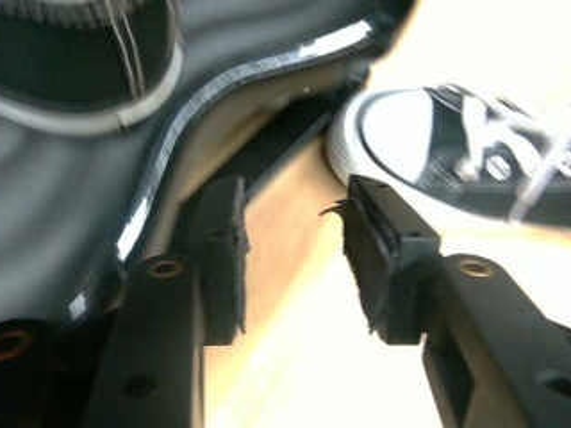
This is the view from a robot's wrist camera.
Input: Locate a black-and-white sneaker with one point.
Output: 505,148
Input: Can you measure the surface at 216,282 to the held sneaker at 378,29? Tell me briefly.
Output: The camera can't see the held sneaker from here.
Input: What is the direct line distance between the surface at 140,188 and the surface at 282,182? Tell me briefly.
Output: 13.0 centimeters
